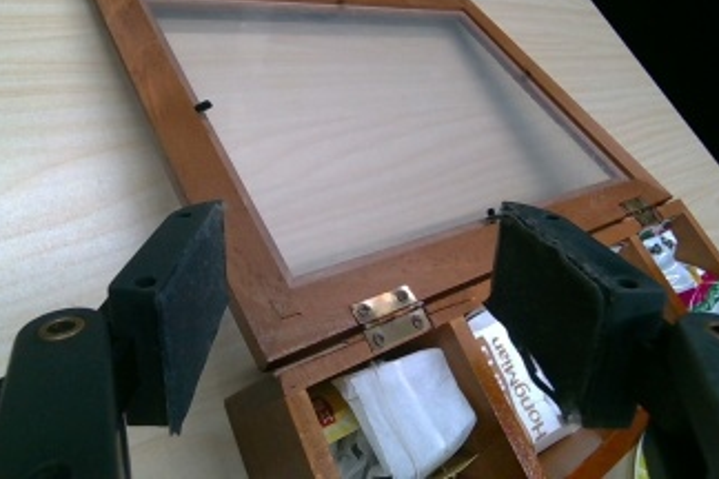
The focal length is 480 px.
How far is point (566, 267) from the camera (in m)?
0.077
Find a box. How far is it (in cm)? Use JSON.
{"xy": [291, 67], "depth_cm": 24.7}
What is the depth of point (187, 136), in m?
0.167
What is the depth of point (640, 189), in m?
0.255
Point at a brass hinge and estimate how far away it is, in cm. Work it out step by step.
Location: (391, 318)
Opposite edges: (382, 296), (402, 341)
Apparent size = √((402 - 382)² + (341 - 296)²) = 49 px
Actual size ≈ 1.5 cm
Depth = focal length × actual size / apparent size = 480 × 1.5 / 49 = 14.7 cm
